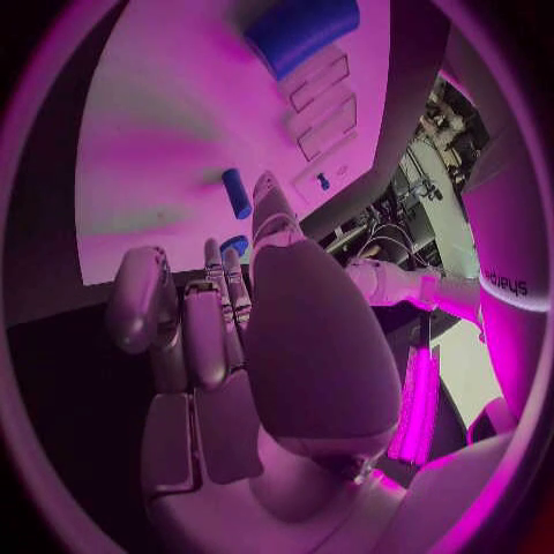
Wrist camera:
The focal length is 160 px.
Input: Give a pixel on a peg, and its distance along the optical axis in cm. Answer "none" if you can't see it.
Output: 236,192, 12.1 cm
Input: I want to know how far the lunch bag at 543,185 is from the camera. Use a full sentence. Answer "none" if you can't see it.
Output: none
